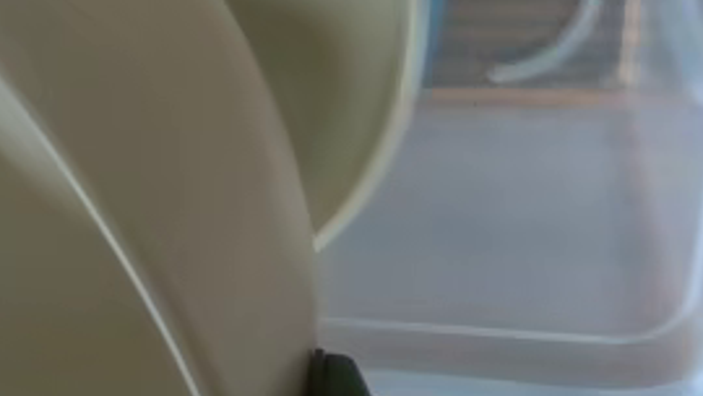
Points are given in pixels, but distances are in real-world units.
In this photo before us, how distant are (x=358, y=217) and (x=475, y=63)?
0.074m

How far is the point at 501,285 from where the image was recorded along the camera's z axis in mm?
297

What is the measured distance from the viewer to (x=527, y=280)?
29.3cm

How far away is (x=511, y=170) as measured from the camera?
26.6cm

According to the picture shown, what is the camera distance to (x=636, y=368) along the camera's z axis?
0.569 feet

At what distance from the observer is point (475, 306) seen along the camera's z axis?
30.6cm

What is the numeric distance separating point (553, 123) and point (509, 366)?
9.5 cm

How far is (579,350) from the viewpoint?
17.9 centimetres

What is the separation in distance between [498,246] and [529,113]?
53 millimetres

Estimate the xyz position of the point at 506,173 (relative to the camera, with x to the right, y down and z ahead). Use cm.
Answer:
(4.7, -0.8, 26.7)

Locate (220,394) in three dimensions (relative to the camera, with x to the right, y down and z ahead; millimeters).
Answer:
(-12, 17, 76)

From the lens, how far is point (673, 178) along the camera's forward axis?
257mm

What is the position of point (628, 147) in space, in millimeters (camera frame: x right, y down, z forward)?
(79, -15, 252)

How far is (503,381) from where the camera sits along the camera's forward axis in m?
0.179

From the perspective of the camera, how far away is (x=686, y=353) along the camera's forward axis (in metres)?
0.172
